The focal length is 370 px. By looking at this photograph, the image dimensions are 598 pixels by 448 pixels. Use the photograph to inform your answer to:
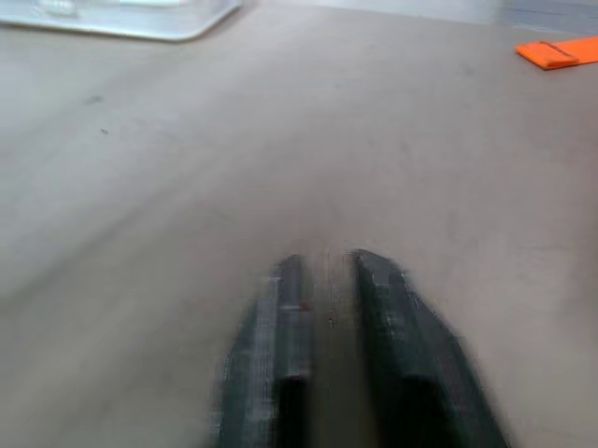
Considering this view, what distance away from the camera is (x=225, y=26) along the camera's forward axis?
0.279 metres

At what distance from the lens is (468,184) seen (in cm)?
13.7

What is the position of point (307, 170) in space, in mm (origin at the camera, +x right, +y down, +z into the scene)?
(5, -20, 142)

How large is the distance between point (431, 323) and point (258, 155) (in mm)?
100

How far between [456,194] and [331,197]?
46 mm

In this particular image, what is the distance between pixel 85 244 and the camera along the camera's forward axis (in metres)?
0.118

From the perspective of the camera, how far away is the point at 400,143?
15.6 centimetres

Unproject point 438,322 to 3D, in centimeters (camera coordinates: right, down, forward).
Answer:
(2.9, 2.0, 7.3)

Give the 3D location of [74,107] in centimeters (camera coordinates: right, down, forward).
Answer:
(-11.2, -5.9, 18.5)

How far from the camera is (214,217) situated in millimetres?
124

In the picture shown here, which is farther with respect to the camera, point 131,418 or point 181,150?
point 181,150

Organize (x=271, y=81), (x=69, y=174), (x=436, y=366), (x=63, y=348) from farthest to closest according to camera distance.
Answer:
(x=271, y=81), (x=69, y=174), (x=63, y=348), (x=436, y=366)

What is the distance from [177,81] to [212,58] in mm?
42

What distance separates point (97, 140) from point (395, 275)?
143 millimetres

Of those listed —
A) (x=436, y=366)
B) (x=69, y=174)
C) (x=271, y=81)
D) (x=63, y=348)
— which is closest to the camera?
(x=436, y=366)

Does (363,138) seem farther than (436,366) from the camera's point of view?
Yes

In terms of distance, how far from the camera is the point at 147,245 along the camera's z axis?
0.117 m

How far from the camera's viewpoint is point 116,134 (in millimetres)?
165

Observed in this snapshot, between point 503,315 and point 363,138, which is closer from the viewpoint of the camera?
point 503,315

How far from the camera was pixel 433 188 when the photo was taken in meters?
0.135

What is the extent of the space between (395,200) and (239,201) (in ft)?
0.180

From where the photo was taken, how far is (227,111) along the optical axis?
17.7 centimetres

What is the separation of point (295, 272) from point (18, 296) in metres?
0.081
